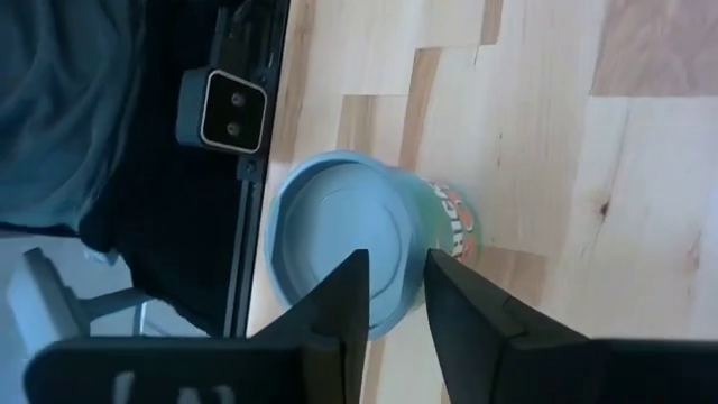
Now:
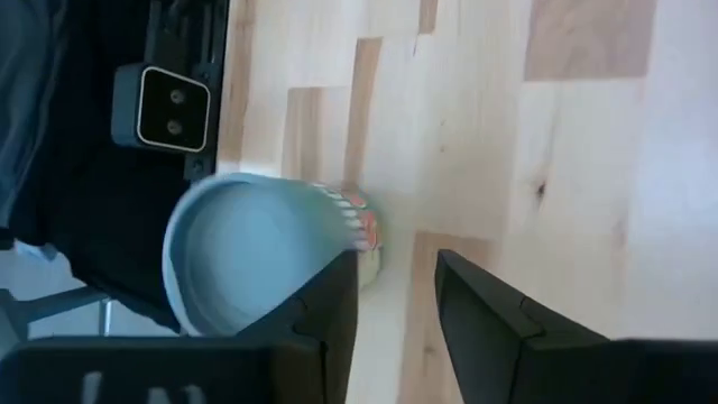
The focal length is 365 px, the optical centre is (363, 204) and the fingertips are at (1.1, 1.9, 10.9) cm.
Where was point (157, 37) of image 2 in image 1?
[222, 42]
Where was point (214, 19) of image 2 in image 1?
[273, 26]
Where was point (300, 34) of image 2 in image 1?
[357, 42]
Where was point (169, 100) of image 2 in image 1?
[230, 102]
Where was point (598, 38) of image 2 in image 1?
[675, 55]
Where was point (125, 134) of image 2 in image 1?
[189, 134]
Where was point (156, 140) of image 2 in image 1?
[217, 141]
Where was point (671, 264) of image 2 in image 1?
out of view
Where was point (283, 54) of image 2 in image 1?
[339, 61]
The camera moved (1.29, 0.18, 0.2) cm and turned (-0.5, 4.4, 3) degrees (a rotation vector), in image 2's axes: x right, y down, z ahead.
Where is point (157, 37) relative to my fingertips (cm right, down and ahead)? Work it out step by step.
Match in image 1: (222, 42)
Lens distortion: small, but the parallax is too slight for a reliable depth
Depth ≈ 20.9 cm
Right of the camera ≈ -12.0 cm
Down from the camera ≈ -9.7 cm
Offset = (right, down, depth) - fingertips = (-12.0, -9.7, 20.9) - (1.1, 1.9, 10.9) = (-13.1, -11.6, 10.0) cm
If I closed now, would that point be between the fingertips? no
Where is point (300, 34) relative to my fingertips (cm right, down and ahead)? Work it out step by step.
Match in image 1: (357, 42)
Lens distortion: small, but the parallax is too slight for a reliable depth
Depth ≈ 22.2 cm
Right of the camera ≈ -3.9 cm
Down from the camera ≈ -10.5 cm
Offset = (right, down, depth) - fingertips = (-3.9, -10.5, 22.2) - (1.1, 1.9, 10.9) = (-5.0, -12.4, 11.3) cm
If I closed now, would that point be between the fingertips? no
